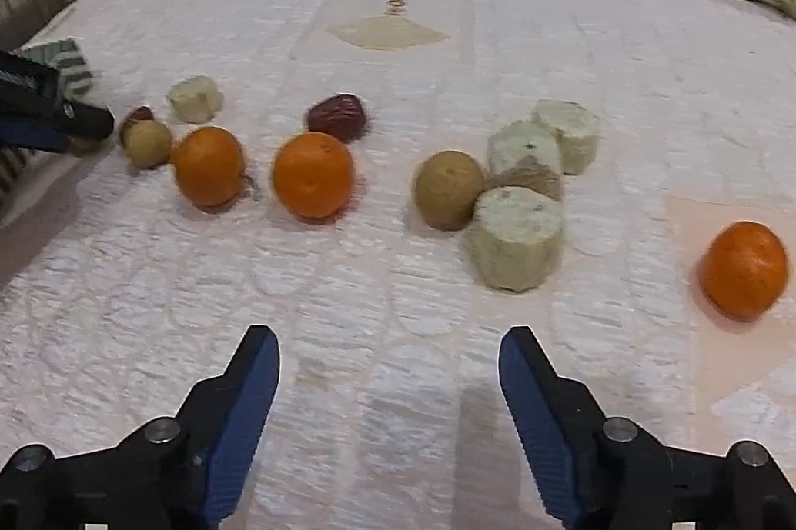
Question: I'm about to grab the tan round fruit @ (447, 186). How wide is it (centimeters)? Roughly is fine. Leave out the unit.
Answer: 2

